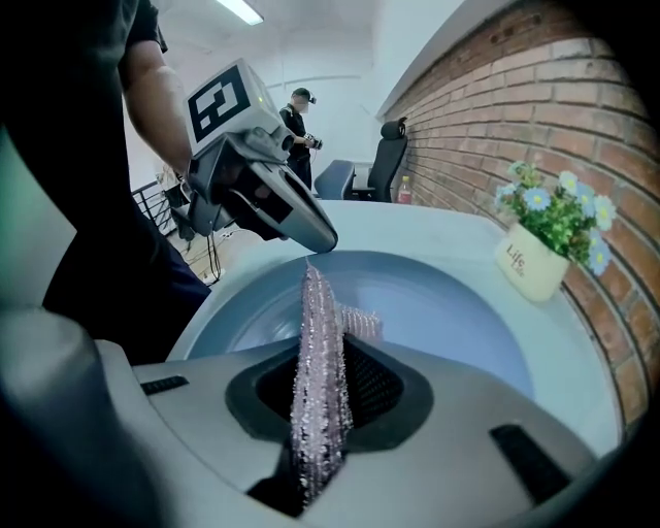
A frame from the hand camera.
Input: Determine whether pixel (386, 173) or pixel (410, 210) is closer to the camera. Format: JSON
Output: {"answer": "pixel (410, 210)"}
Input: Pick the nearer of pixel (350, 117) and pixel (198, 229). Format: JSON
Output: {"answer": "pixel (198, 229)"}
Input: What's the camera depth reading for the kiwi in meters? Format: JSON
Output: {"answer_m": null}
